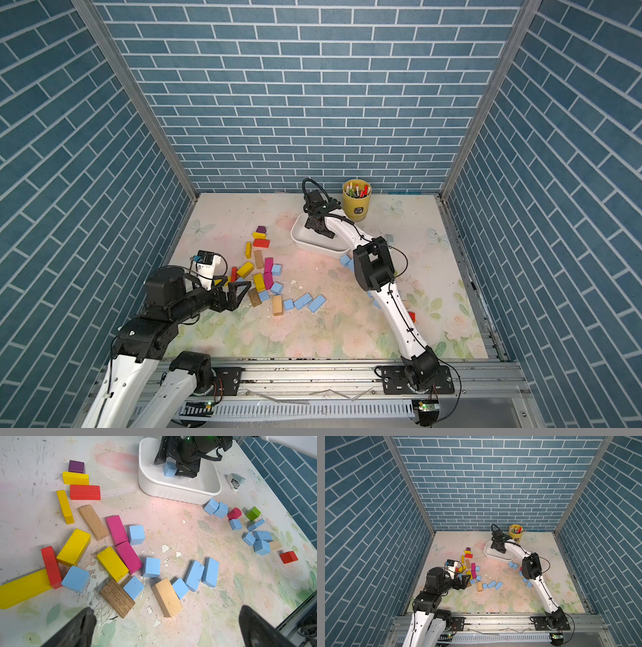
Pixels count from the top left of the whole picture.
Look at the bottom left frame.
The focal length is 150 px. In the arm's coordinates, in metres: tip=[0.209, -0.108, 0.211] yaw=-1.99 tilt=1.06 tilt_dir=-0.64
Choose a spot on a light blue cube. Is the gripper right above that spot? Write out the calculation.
Light blue cube: at (169, 469)
Going straight down, the gripper lands at: (125, 617)
Error right in the image ≈ 0.074 m
Error up in the image ≈ 0.340 m
Image right, in the arm's axes = (cos(yaw), sin(yaw)) = (cos(-1.99), sin(-1.99)) = (-0.407, -0.913)
Image up, in the arm's axes = (-sin(yaw), cos(yaw)) = (0.913, -0.407)
Move = error right × image right + error up × image up = 0.074 × (-0.407, -0.913) + 0.340 × (0.913, -0.407) = (0.280, -0.206) m
New position = tip + move = (0.209, -0.108) + (0.280, -0.206) = (0.489, -0.314) m
Distance to move = √(0.280² + (-0.206)²) = 0.348 m
Lined up (within 0.02 m)? 0.348 ≥ 0.02, so no
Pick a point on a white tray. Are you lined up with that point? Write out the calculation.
White tray: at (178, 492)
Going straight down, the gripper lands at: (125, 617)
Error right in the image ≈ 0.096 m
Error up in the image ≈ 0.261 m
Image right, in the arm's axes = (cos(yaw), sin(yaw)) = (cos(-1.99), sin(-1.99)) = (-0.407, -0.913)
Image up, in the arm's axes = (-sin(yaw), cos(yaw)) = (0.913, -0.407)
Move = error right × image right + error up × image up = 0.096 × (-0.407, -0.913) + 0.261 × (0.913, -0.407) = (0.199, -0.194) m
New position = tip + move = (0.209, -0.108) + (0.199, -0.194) = (0.408, -0.302) m
Distance to move = √(0.199² + (-0.194)²) = 0.278 m
Lined up (within 0.02 m)? 0.278 ≥ 0.02, so no
